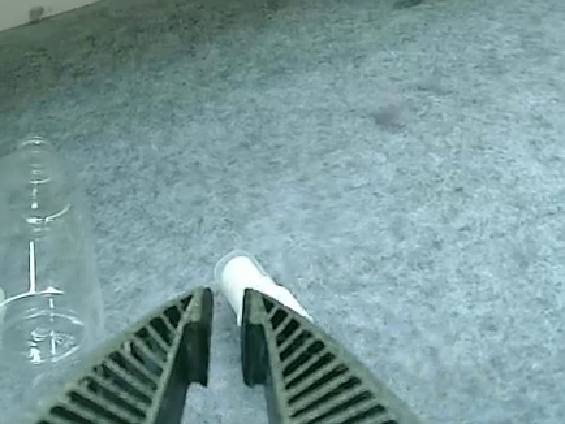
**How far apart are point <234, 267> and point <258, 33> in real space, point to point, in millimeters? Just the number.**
186

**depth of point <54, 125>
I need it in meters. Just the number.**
0.32

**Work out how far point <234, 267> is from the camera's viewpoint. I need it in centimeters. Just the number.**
22

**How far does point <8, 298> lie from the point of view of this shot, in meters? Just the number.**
0.24

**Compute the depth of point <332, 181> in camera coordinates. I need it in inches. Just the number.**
10

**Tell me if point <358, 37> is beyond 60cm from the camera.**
No.

